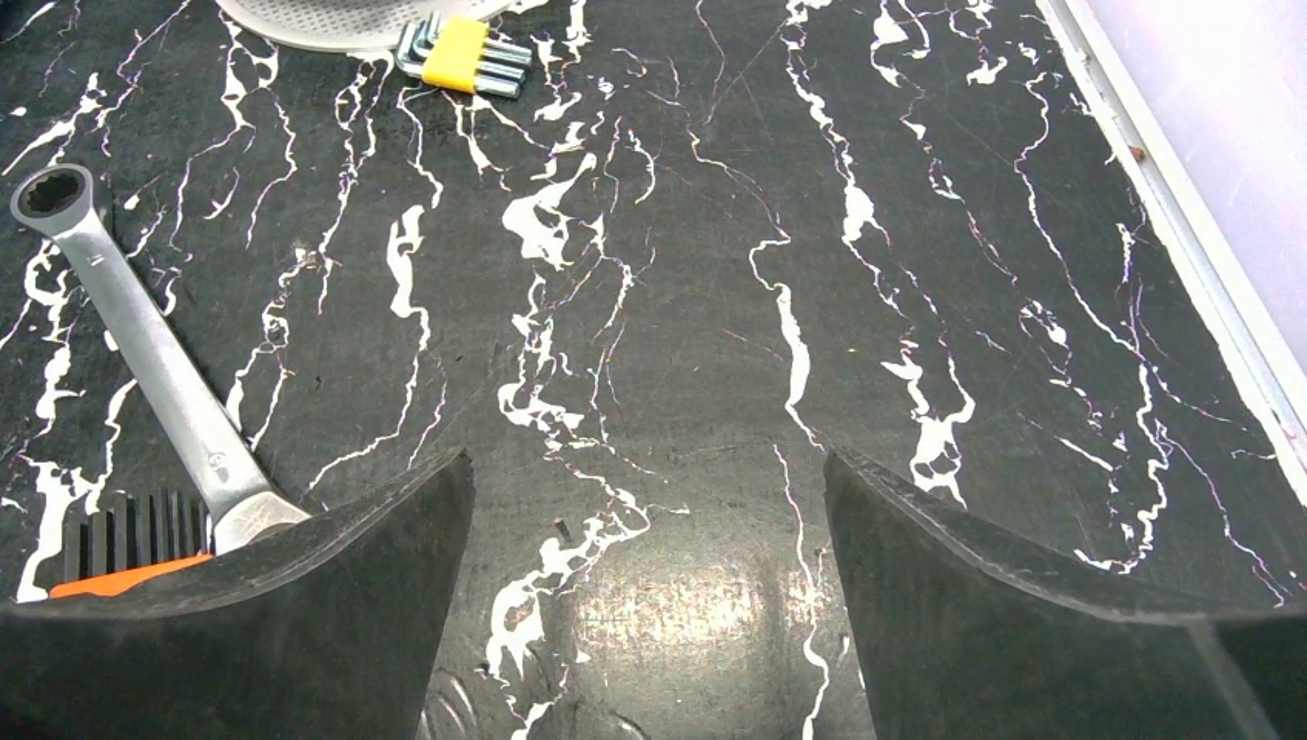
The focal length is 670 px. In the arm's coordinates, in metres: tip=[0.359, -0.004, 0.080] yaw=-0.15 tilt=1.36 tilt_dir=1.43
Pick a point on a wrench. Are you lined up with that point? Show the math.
Wrench: at (60, 204)
Spot straight below the gripper: (656, 540)
Offset right in the picture ≈ -0.245 m
Offset up in the picture ≈ 0.141 m
Picture right, in the arm's axes = (cos(yaw), sin(yaw)) = (cos(-0.15), sin(-0.15)) = (0.989, -0.149)
Picture up, in the arm's axes = (-sin(yaw), cos(yaw)) = (0.149, 0.989)
Move = offset right * picture right + offset up * picture up = -0.245 * (0.989, -0.149) + 0.141 * (0.149, 0.989) = (-0.221, 0.176) m
Target = tip + move = (0.359, -0.004) + (-0.221, 0.176) = (0.138, 0.172) m
Length of the move = sqrt((-0.221)^2 + 0.176^2) = 0.283 m
Lined up (within 0.02 m)? 0.283 >= 0.02, so no
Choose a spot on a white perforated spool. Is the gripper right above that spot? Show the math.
White perforated spool: at (319, 30)
Spot straight below the gripper: (656, 540)
Offset right in the picture ≈ -0.158 m
Offset up in the picture ≈ 0.243 m
Picture right, in the arm's axes = (cos(yaw), sin(yaw)) = (cos(-0.15), sin(-0.15)) = (0.989, -0.149)
Picture up, in the arm's axes = (-sin(yaw), cos(yaw)) = (0.149, 0.989)
Move = offset right * picture right + offset up * picture up = -0.158 * (0.989, -0.149) + 0.243 * (0.149, 0.989) = (-0.120, 0.264) m
Target = tip + move = (0.359, -0.004) + (-0.120, 0.264) = (0.239, 0.260) m
Length of the move = sqrt((-0.120)^2 + 0.264^2) = 0.290 m
Lined up (within 0.02 m)? 0.290 >= 0.02, so no
